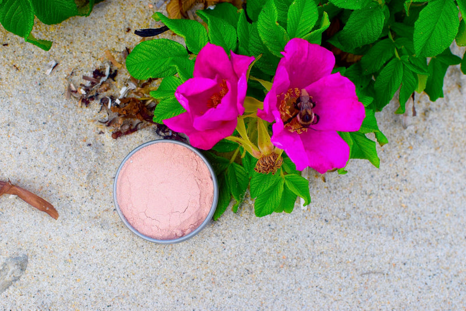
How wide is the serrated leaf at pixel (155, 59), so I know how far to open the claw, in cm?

Probably around 2.3 centimetres.

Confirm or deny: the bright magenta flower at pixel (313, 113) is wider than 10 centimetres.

No

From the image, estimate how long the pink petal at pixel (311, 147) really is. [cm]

Around 4.1 centimetres, longest side.

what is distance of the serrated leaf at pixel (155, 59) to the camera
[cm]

30.0 centimetres, roughly.

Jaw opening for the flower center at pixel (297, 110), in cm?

My estimate is 2.4 centimetres.

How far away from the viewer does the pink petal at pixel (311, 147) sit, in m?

Looks like 0.262 metres.

